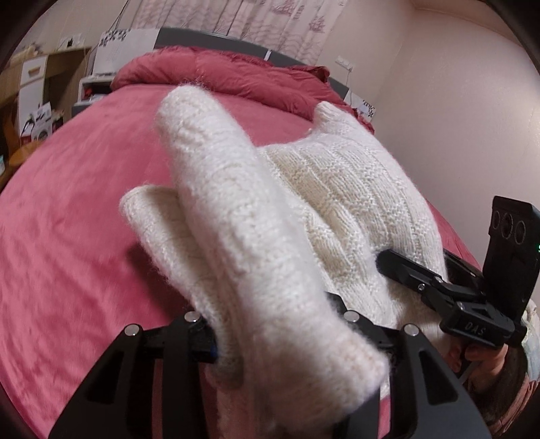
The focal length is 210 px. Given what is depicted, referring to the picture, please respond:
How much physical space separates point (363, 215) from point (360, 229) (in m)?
0.011

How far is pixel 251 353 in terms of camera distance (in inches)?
3.05

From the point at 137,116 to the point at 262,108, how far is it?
0.607 metres

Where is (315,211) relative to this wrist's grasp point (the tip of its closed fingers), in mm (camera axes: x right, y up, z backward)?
(32, 46, -12)

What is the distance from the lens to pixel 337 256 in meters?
0.131

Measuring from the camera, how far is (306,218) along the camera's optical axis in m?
0.136

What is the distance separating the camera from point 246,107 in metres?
0.754

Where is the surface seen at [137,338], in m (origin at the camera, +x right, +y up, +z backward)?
(-0.056, -0.047, -0.065)

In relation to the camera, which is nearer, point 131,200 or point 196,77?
point 131,200

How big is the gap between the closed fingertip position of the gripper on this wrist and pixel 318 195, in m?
0.068

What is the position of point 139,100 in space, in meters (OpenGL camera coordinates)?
(-0.412, 0.399, -0.474)

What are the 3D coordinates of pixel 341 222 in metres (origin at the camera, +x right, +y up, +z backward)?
(0.049, 0.003, -0.138)

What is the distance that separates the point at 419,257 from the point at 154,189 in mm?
194

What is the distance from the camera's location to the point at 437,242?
4.97 inches

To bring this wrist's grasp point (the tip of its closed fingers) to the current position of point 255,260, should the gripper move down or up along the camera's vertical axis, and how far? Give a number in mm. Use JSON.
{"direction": "up", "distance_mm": 21}

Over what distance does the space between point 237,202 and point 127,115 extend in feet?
1.673

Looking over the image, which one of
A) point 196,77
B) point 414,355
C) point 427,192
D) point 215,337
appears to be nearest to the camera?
point 414,355

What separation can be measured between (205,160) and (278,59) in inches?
75.57

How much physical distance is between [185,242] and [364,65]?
2696 millimetres

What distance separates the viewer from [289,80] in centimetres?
121.1

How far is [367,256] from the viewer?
13.5 centimetres

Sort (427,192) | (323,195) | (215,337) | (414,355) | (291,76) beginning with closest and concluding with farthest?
(414,355)
(215,337)
(323,195)
(291,76)
(427,192)

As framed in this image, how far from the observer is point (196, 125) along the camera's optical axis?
3.70 inches

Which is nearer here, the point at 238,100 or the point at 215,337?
the point at 215,337

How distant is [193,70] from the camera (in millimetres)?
728

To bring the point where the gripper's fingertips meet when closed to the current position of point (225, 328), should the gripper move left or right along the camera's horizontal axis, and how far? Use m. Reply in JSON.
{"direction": "left", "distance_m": 0.021}
